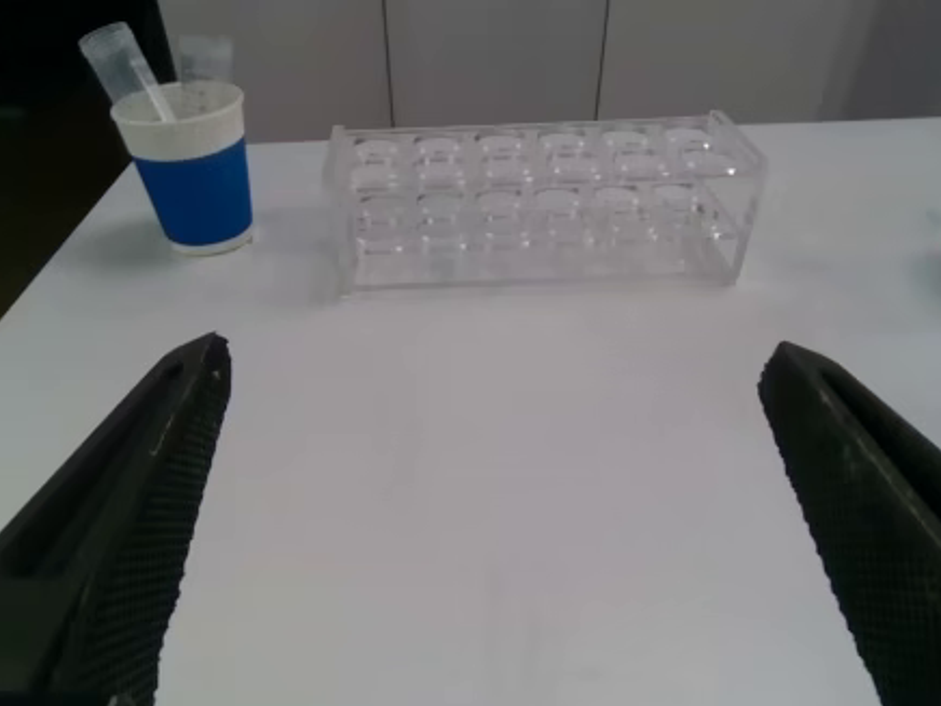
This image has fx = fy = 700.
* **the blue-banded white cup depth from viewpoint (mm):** 406
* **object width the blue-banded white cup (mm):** 63
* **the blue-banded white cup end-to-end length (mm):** 106
